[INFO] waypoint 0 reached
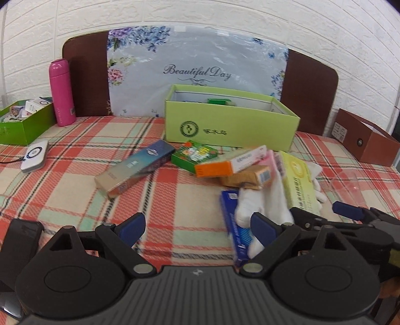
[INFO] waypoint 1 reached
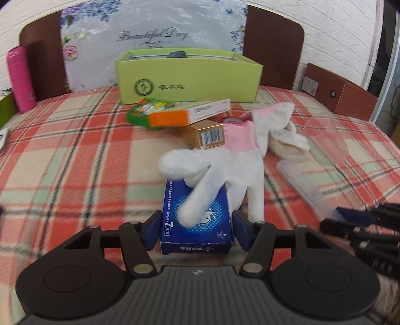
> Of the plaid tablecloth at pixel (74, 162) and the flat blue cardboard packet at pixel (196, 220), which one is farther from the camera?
the plaid tablecloth
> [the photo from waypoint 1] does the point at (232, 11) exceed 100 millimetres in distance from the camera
yes
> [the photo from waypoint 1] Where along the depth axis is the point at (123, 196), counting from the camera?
approximately 181 millimetres
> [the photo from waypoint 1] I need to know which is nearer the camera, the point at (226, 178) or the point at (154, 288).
the point at (154, 288)
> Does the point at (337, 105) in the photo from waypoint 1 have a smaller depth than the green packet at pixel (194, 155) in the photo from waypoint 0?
no
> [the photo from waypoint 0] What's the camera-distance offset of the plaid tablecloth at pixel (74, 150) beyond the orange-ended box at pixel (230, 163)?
approximately 91 millimetres
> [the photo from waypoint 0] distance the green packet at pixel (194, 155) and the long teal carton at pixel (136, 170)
approximately 100 millimetres
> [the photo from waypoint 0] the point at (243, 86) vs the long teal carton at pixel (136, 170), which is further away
the point at (243, 86)
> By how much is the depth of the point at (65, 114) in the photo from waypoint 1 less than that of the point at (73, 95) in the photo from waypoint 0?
145 millimetres
